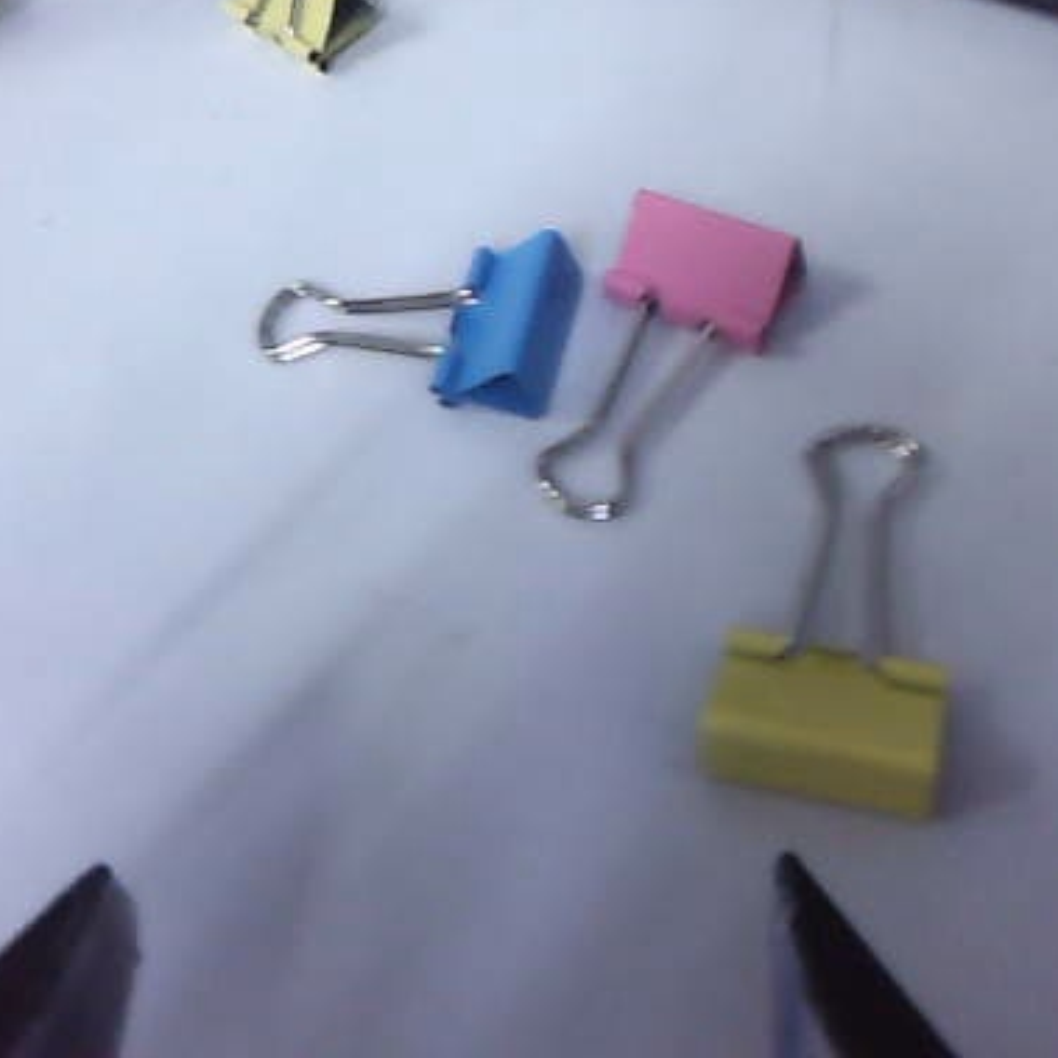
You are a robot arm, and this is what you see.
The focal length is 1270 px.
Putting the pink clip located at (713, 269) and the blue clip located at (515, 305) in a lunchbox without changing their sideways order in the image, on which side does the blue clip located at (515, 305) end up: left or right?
Left
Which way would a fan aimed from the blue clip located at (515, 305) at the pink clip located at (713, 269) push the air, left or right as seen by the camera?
Right
